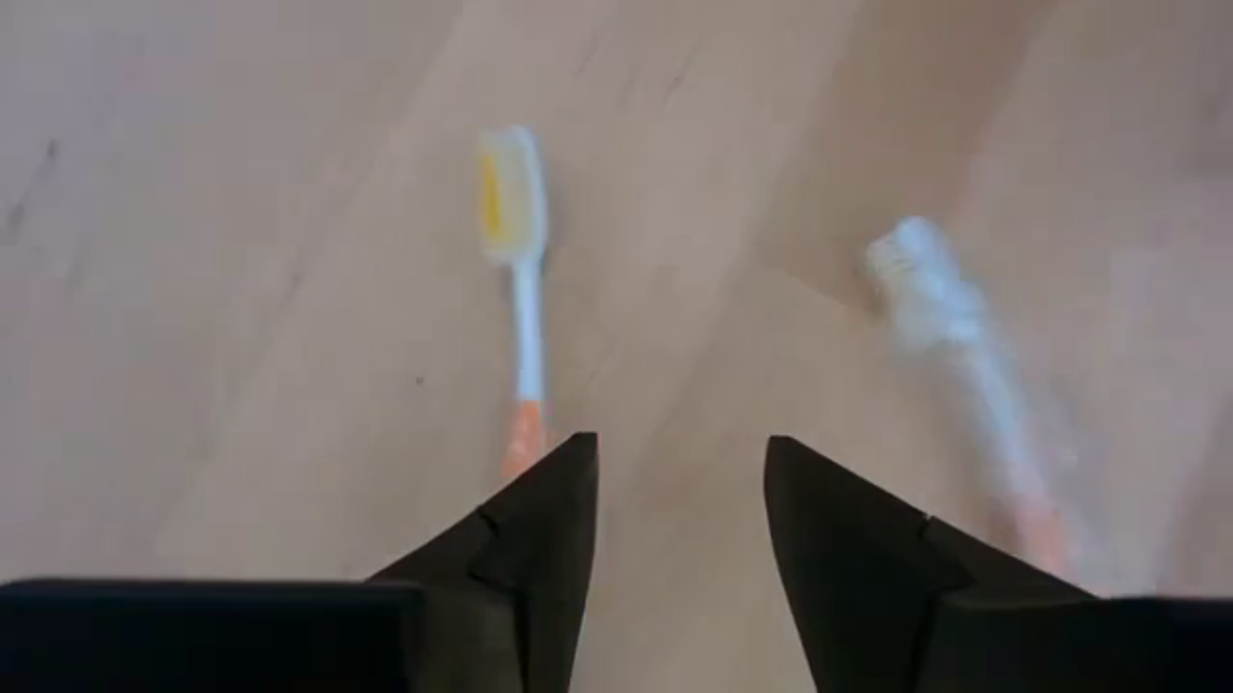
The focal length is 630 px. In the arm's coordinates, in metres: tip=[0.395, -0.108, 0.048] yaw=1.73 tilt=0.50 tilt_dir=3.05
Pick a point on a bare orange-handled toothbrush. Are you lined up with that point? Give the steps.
Bare orange-handled toothbrush: at (528, 351)
Going straight down, the gripper lands at: (635, 453)
Error right in the picture ≈ -0.028 m
Error up in the picture ≈ 0.026 m
Picture right, in the arm's axes = (cos(yaw), sin(yaw)) = (cos(1.73), sin(1.73)) = (-0.159, 0.987)
Picture up, in the arm's axes = (-sin(yaw), cos(yaw)) = (-0.987, -0.159)
Move = error right × picture right + error up × picture up = -0.028 × (-0.159, 0.987) + 0.026 × (-0.987, -0.159) = (-0.021, -0.032) m
Goal = tip + move = (0.395, -0.108) + (-0.021, -0.032) = (0.374, -0.140) m
Distance to move = √((-0.021)² + (-0.032)²) = 0.038 m
Lined up (within 0.02 m)? 0.038 ≥ 0.02, so no
